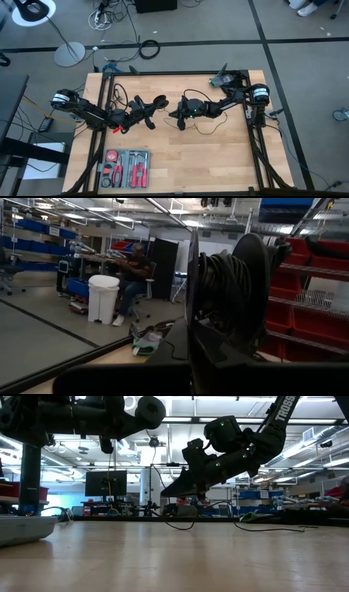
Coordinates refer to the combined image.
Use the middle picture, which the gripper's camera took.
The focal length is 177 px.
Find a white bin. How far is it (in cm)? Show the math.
Pixel: (102, 295)
Endpoints: (101, 321), (104, 275)
Apparent size = sqrt((104 - 101)^2 + (321 - 275)^2) = 46 px
Real size ≈ 72.6 cm
Depth = focal length * real size / apparent size = 177 * 72.6 / 46 = 279.4 cm
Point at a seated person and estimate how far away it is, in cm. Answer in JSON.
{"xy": [131, 271], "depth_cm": 303.2}
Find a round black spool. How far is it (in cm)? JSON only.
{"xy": [239, 285], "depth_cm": 11.2}
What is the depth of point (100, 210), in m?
5.020
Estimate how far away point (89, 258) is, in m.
3.408
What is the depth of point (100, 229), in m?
5.309
